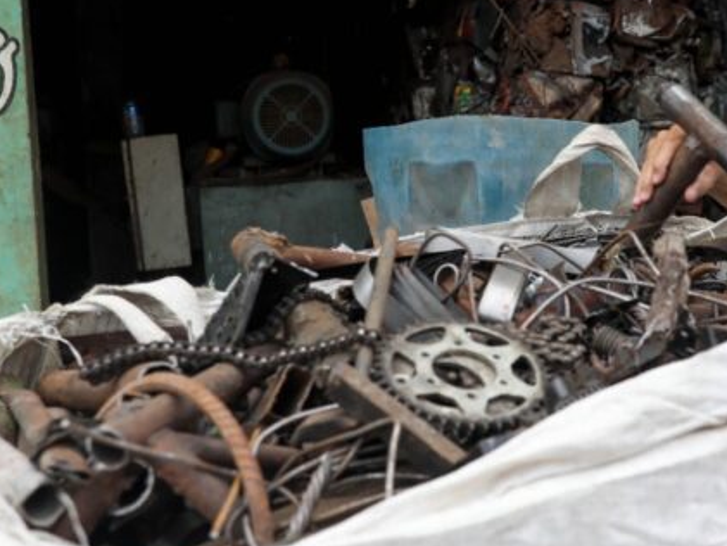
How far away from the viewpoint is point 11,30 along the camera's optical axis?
4262mm

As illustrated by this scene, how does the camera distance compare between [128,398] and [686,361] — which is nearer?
[686,361]

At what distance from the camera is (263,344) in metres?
1.68

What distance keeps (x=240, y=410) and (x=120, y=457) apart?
0.23 meters

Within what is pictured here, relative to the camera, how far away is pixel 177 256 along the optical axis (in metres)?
7.21

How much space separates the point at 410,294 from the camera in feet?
5.80

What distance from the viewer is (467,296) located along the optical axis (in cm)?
184

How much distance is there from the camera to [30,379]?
1839 mm

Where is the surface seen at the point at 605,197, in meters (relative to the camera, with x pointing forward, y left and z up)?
(3.33, -0.69, 0.21)

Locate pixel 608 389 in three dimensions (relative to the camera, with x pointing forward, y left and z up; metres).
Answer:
(1.28, -0.27, -0.13)

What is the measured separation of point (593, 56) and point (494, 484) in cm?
478

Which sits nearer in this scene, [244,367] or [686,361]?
[686,361]

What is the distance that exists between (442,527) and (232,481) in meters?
0.31

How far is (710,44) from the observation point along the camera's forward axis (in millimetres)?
5518

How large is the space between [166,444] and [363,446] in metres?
0.23

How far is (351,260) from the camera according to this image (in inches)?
81.5

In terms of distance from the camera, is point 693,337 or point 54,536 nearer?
point 54,536

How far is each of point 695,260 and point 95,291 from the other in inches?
38.1

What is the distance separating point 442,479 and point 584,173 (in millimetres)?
2299

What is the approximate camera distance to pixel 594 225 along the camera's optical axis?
7.12ft

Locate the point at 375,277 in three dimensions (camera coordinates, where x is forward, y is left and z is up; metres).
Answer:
(1.77, -0.02, -0.01)
